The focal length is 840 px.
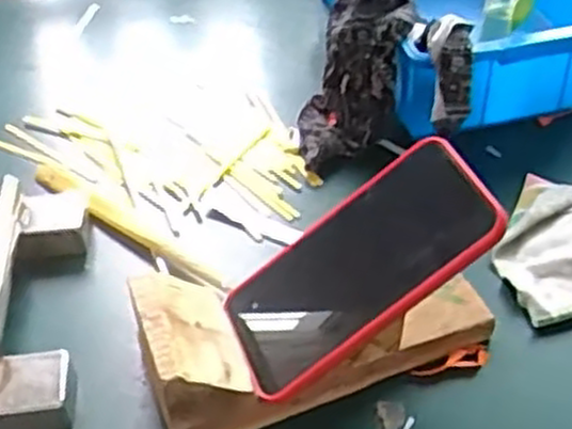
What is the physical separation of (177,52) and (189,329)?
393 millimetres

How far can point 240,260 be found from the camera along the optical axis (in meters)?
0.569

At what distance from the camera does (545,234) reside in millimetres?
571

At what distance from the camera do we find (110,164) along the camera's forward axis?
0.641 m

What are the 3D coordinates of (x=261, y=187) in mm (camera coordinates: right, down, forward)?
(-18, -20, 624)

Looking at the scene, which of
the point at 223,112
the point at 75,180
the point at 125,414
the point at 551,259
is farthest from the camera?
the point at 223,112

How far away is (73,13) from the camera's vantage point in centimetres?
83.1

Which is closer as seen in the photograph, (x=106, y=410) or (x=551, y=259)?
(x=106, y=410)

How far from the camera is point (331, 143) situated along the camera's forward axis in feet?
2.096

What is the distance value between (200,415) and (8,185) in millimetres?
219

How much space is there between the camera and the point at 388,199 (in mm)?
482

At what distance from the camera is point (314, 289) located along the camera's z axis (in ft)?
1.581

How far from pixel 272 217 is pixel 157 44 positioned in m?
0.284

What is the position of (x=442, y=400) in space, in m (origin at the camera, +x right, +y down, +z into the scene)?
(0.091, 0.108, 0.491)

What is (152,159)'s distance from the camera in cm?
64.1

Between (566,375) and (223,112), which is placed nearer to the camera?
(566,375)

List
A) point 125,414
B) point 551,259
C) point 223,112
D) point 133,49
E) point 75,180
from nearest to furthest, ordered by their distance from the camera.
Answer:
1. point 125,414
2. point 551,259
3. point 75,180
4. point 223,112
5. point 133,49

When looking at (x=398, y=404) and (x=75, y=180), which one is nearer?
(x=398, y=404)

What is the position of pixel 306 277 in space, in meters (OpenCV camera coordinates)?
(0.012, 0.037, 0.487)

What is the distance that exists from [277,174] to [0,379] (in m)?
0.252

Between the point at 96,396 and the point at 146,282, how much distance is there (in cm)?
7.5

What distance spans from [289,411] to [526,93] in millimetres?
326

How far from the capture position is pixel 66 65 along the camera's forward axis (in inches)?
30.78
